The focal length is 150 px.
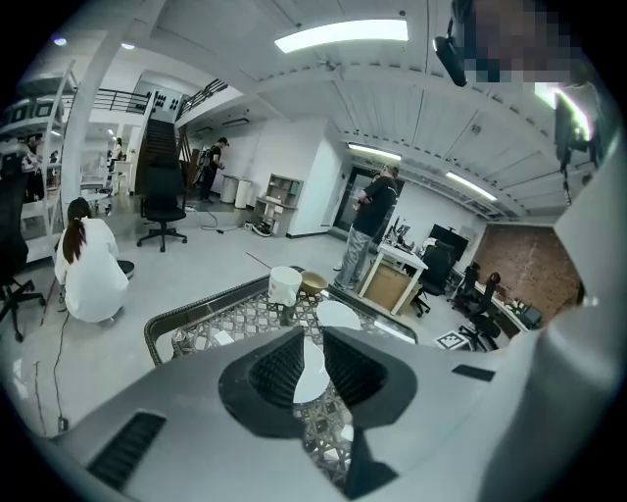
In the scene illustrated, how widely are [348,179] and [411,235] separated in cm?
283.9

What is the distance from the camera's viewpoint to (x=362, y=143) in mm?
2892

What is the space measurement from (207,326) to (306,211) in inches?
131.09

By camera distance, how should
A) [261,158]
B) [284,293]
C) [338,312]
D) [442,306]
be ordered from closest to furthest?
[284,293] < [338,312] < [442,306] < [261,158]

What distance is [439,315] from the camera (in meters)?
2.074

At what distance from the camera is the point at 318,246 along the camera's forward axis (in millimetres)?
3464

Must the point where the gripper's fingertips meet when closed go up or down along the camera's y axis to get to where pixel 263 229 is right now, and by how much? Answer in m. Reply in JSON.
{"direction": "up", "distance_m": 0.549}

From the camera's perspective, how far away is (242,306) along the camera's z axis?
1.330ft

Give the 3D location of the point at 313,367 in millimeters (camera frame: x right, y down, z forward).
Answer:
(8, 272, 302)

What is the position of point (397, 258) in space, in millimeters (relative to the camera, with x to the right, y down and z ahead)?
(992, 56, 1552)

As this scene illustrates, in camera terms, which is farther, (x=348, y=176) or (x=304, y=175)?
(x=348, y=176)

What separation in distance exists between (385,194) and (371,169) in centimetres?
384.4

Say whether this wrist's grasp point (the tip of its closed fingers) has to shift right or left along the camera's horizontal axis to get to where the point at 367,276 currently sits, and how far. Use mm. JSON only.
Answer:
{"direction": "right", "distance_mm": 730}

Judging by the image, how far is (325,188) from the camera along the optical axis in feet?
12.260

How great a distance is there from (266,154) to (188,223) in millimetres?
2487

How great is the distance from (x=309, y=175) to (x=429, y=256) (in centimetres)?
273.3

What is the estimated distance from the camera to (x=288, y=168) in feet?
10.024

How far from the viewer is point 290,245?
9.654 ft

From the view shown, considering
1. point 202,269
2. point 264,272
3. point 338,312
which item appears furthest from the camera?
point 264,272

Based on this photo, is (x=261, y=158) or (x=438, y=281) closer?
(x=438, y=281)

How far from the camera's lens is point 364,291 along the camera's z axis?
1.849 m

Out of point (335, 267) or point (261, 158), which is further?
point (261, 158)

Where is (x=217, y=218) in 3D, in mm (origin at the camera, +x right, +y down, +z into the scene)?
(-1845, -698, 2590)

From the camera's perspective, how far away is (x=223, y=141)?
2.669 metres

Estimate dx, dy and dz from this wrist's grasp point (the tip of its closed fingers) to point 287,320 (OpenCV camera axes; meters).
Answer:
(-0.077, 0.146, 0.307)

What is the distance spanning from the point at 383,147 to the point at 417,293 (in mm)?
3115

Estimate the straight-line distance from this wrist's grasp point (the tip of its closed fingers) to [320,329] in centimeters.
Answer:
35.5
